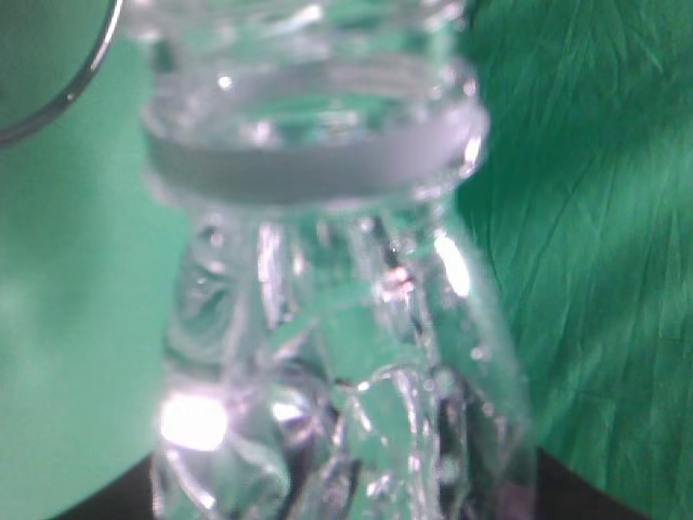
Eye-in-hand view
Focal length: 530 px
Of pixel (63, 75) and pixel (540, 281), which one is farther from the camera?
[A] pixel (540, 281)
[B] pixel (63, 75)
[A]
Give the depth of pixel (663, 499) relative to the camera.
[A] 34.3 centimetres
[B] 49.2 centimetres
[C] 70.4 centimetres
[A]
I'm trying to tell which is farther from the camera, pixel (7, 218) or pixel (640, 163).
[A] pixel (7, 218)
[B] pixel (640, 163)
[B]
the depth at pixel (552, 421)?
[A] 13.7 centimetres
[B] 37.9 centimetres
[C] 22.8 centimetres
[B]
From where this photo was taken, how far away is pixel (100, 384)?
[A] 4.2 centimetres
[B] 9.0 centimetres
[C] 2.0 centimetres
[D] 19.2 centimetres
[D]
Find the distance between pixel (552, 421) and pixel (540, 281).
[A] 17.6 centimetres
[B] 10.1 centimetres
[B]
